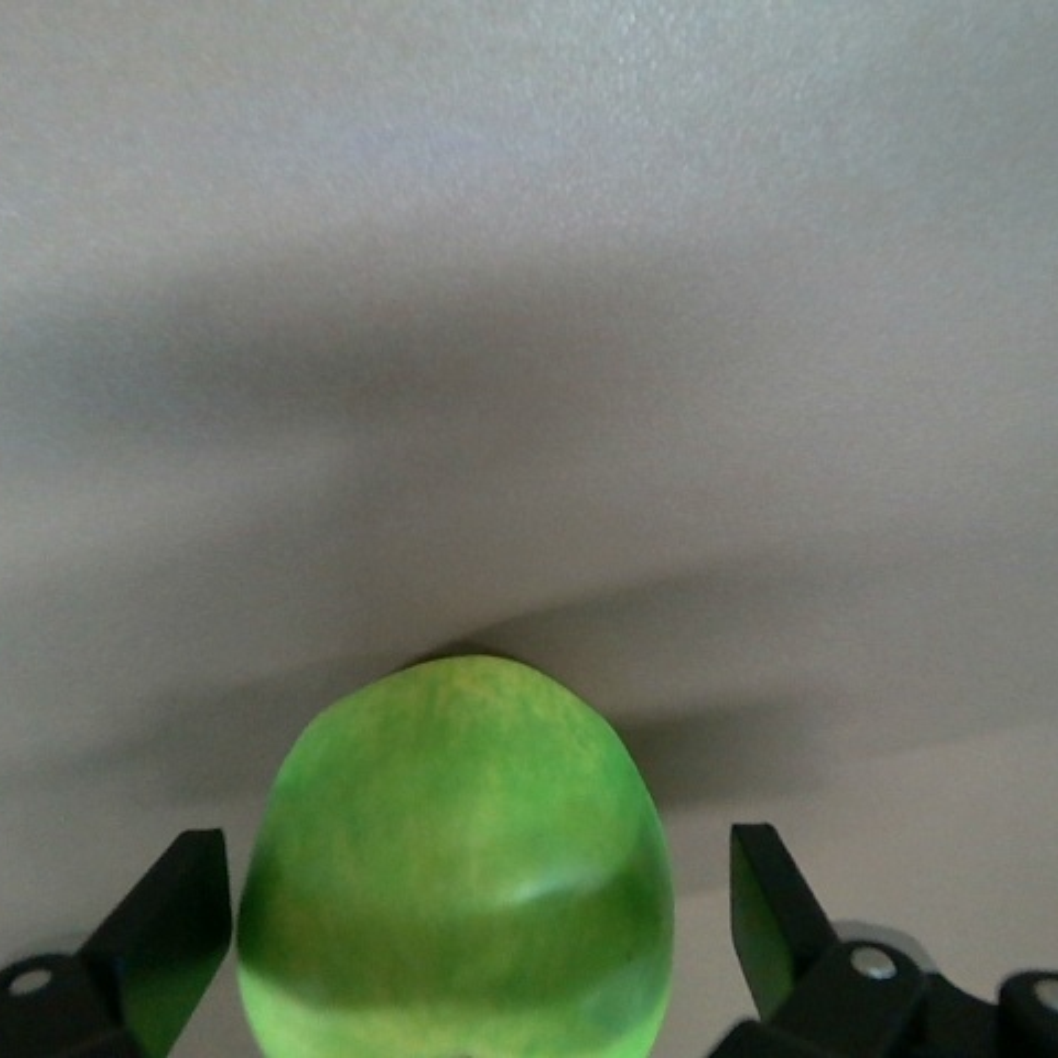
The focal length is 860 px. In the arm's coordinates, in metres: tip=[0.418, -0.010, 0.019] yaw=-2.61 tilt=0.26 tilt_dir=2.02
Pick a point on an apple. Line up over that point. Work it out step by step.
Apple: at (455, 871)
Where the gripper would land: (479, 842)
Gap right in the picture ≈ -0.001 m
Gap up in the picture ≈ 0.020 m (as if seen from straight overhead; perspective puts the point's pixel below the landing spot)
Picture right, in the arm's axes = (cos(yaw), sin(yaw)) = (cos(-2.61), sin(-2.61)) = (-0.862, -0.507)
Picture up, in the arm's axes = (-sin(yaw), cos(yaw)) = (0.507, -0.862)
Move = gap right * picture right + gap up * picture up = -0.001 * (-0.862, -0.507) + 0.020 * (0.507, -0.862) = (0.011, -0.017) m
Goal = tip + move = (0.418, -0.010) + (0.011, -0.017) = (0.429, -0.027) m
Distance to move = sqrt(0.011^2 + (-0.017)^2) = 0.02025 m
Lined up before the move (within 0.02 m)? 0.02025 >= 0.02, so no
